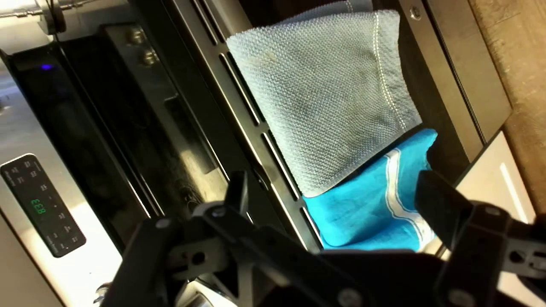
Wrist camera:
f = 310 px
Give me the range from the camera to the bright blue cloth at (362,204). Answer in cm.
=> 44.4 centimeters
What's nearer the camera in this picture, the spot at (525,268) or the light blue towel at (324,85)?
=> the spot at (525,268)
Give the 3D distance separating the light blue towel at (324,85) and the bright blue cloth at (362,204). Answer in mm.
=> 176 millimeters
